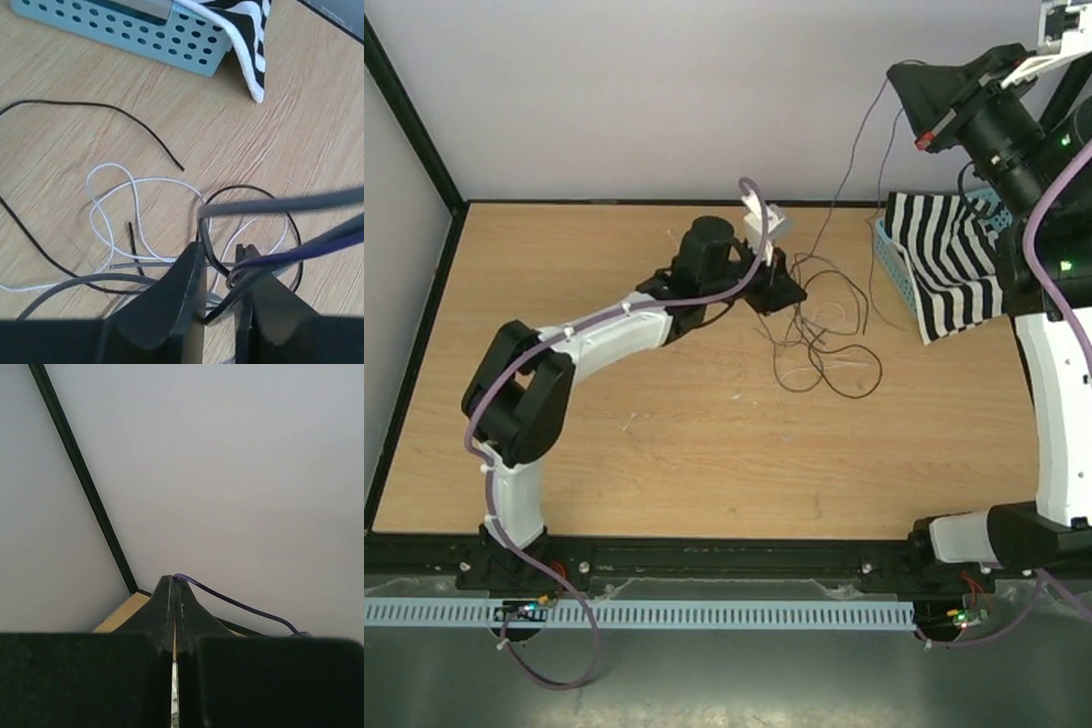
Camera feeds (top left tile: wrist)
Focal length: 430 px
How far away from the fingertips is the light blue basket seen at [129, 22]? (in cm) 29.2
